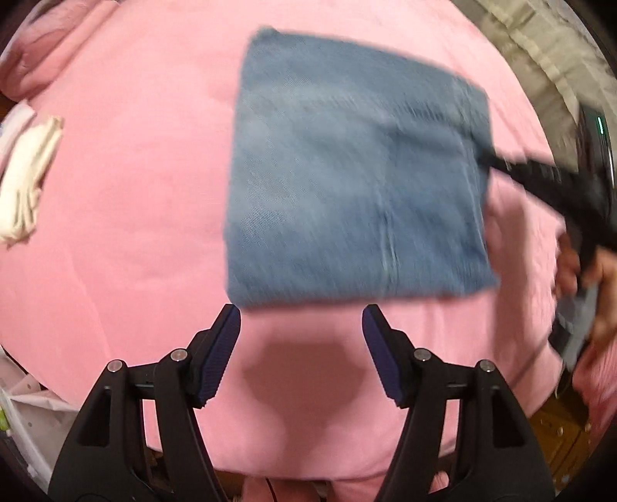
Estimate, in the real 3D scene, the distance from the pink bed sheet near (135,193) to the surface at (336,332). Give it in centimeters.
~33.0 cm
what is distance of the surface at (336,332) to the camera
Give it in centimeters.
~25.1 cm
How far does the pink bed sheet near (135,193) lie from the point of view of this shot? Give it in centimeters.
~27.1 cm
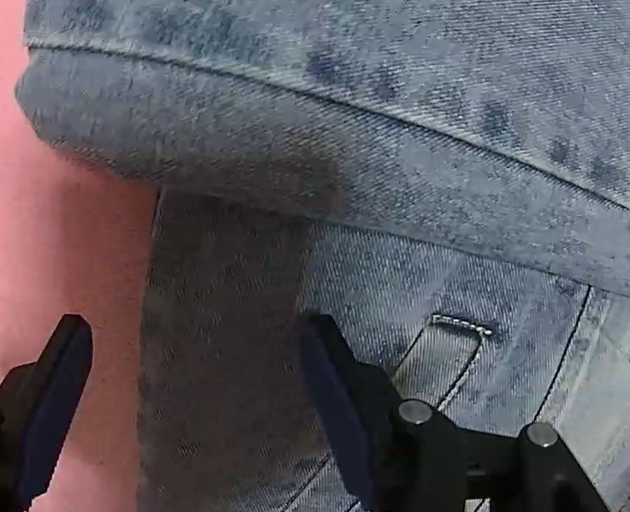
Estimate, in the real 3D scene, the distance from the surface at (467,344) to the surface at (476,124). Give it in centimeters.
~7.2 cm
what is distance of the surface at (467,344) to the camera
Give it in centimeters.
~14.8 cm
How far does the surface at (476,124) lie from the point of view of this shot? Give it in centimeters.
~11.8 cm
